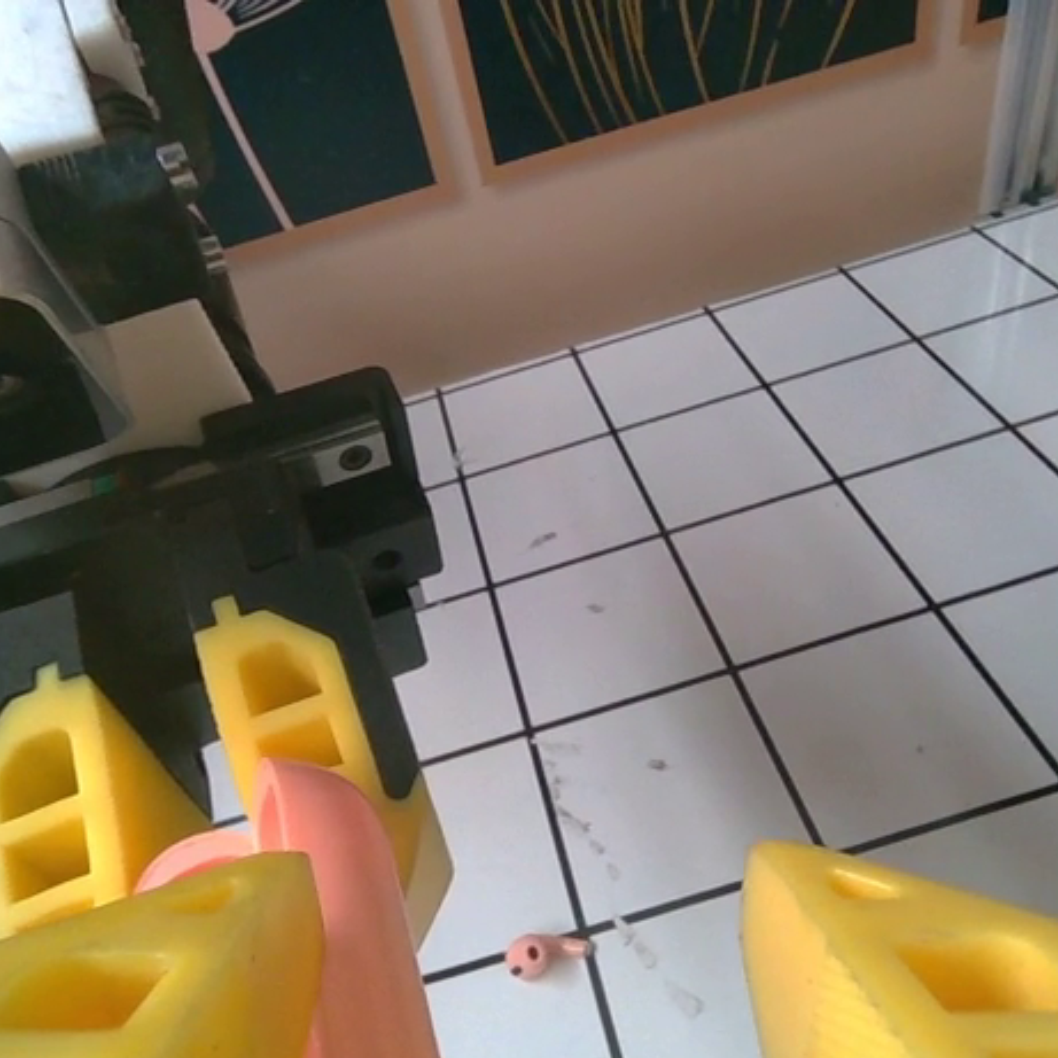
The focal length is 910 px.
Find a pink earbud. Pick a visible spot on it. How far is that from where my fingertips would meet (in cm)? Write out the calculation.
Where the fingertips would meet: pixel (524, 894), depth ≈ 9.3 cm
Pink earbud: pixel (529, 958), depth ≈ 34.1 cm
Forward = object depth − fingertip depth = 34.1 − 9.3 = 24.8 cm
Right of the fingertips ≈ 0.7 cm
Down from the fingertips ≈ 11.6 cm
Total distance = √(forward² + right² + down²) = √(24.8² + 0.7² + 11.6²) = 27.4 cm
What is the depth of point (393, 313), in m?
0.687
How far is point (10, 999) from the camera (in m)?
0.065
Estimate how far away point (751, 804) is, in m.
0.379
